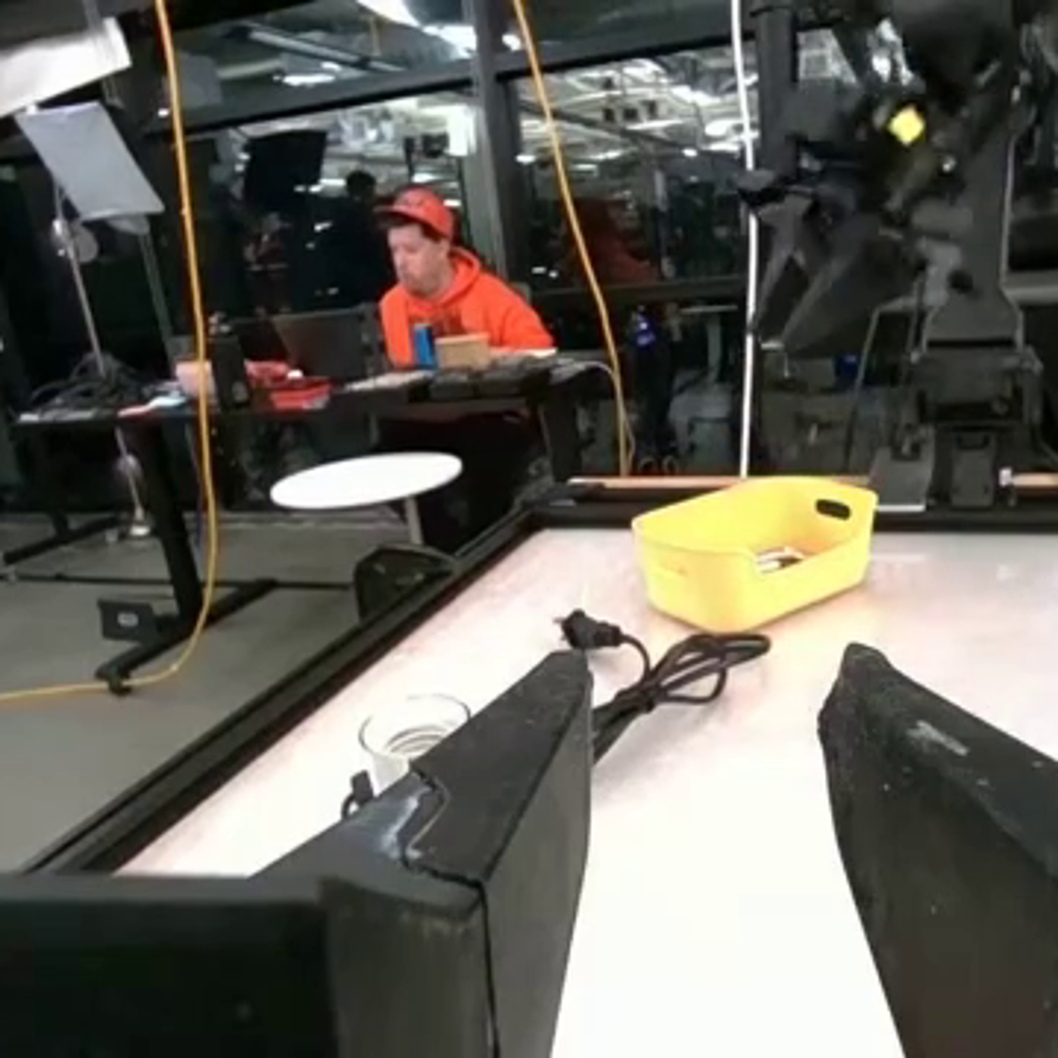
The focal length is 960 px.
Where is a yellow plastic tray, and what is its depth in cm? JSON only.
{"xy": [745, 601], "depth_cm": 57.2}
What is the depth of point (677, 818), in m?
0.411
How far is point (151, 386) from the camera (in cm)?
282.0
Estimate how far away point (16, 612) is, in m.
3.832
